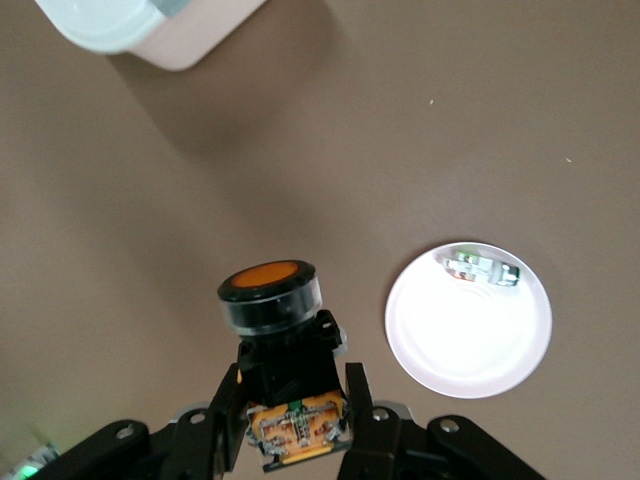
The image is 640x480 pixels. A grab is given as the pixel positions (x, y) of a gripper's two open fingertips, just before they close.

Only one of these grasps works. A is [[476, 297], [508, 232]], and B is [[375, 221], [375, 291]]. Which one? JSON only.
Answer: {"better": "A", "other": "misses"}

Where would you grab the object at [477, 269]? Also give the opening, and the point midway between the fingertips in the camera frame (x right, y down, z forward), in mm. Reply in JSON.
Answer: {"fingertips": [[465, 292], [493, 232]], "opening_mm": 76, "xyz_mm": [182, 24, 446]}

